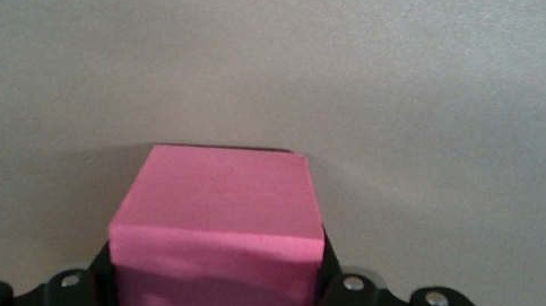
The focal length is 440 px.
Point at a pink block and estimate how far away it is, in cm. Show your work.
Pixel: (217, 236)
Opposite edges: (111, 250), (322, 250)
Size in the image = 322 - 111 = 211 px
Physical size ≈ 5.8 cm
Distance = focal length × physical size / size in the image = 440 × 5.8 / 211 = 12.1 cm
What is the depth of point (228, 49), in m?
0.17
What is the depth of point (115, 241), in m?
0.12
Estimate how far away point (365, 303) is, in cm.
10.7
